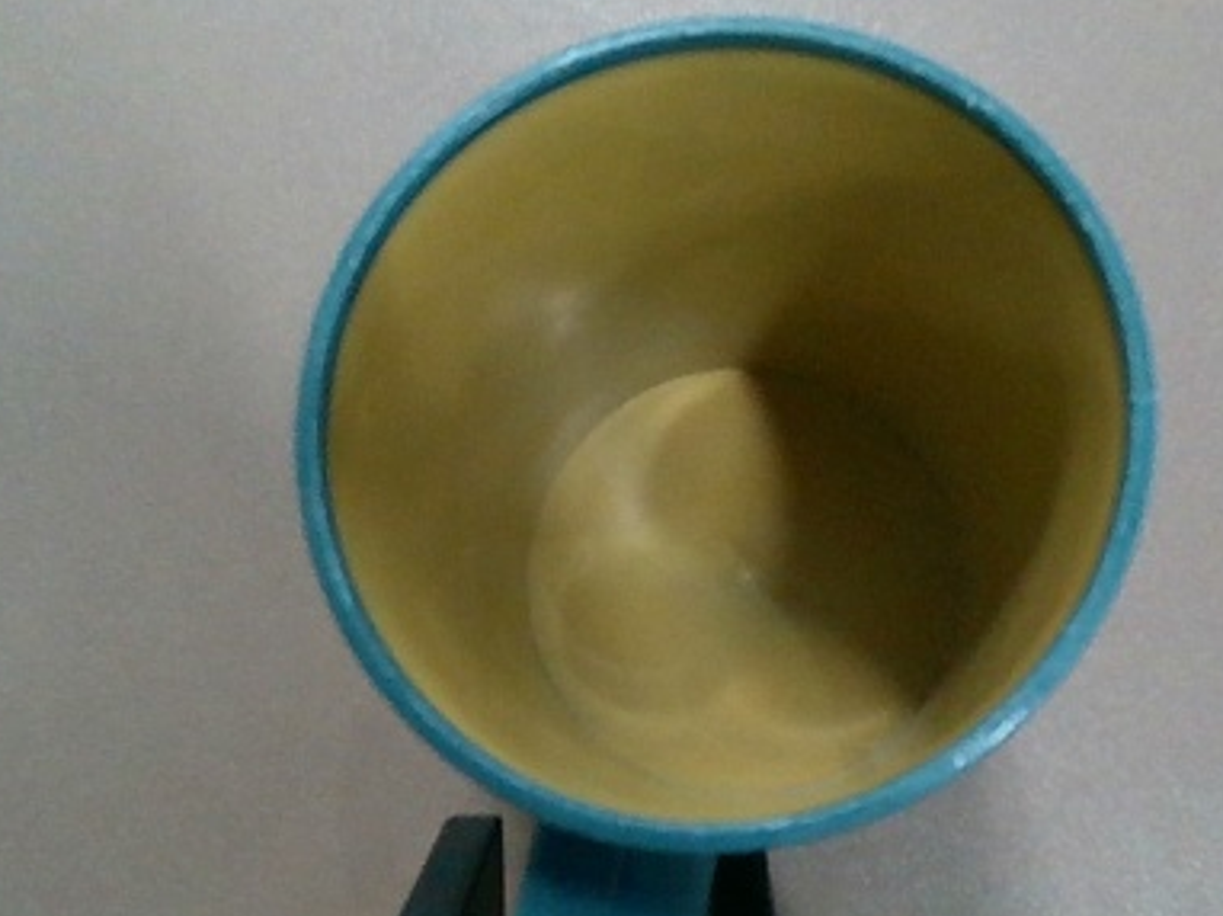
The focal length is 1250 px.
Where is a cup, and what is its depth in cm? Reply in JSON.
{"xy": [728, 382], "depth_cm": 21.3}
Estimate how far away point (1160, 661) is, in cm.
20.0
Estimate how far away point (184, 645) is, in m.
0.211
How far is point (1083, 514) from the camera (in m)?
0.124
